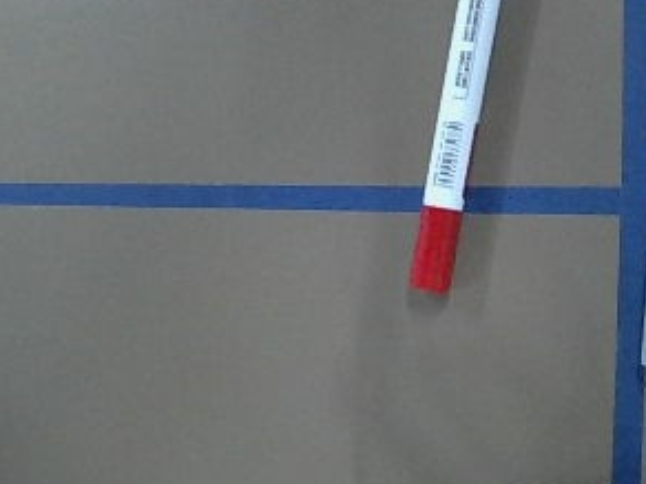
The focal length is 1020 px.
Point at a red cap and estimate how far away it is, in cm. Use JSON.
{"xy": [434, 248], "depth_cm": 37.3}
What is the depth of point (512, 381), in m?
0.369
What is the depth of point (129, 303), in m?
0.446
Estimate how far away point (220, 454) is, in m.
0.421
